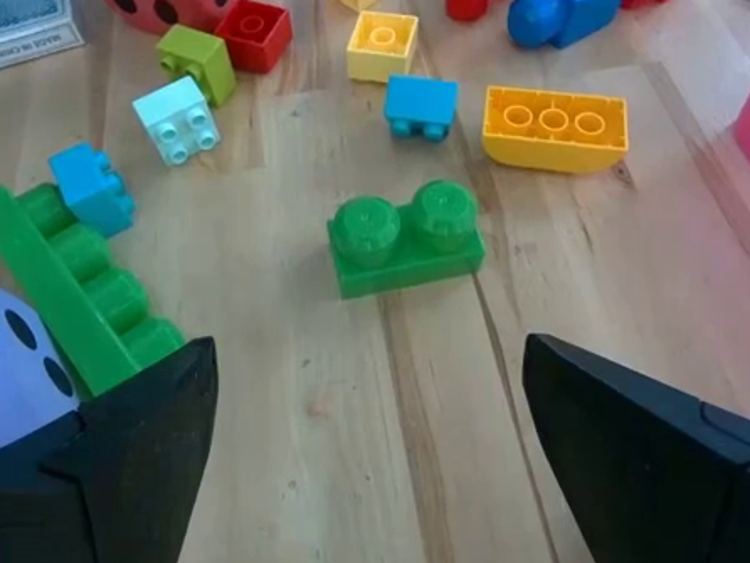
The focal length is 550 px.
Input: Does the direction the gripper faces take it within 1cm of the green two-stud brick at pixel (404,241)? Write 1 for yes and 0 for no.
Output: 0
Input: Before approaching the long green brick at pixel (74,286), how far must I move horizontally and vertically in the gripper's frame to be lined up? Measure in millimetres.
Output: Shift 116mm to the left and 25mm down.
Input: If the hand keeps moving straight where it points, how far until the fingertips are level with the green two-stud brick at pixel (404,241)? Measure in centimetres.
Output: About 12.1cm, forward only.
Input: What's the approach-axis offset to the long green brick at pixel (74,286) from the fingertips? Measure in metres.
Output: The long green brick at pixel (74,286): 0.110m.
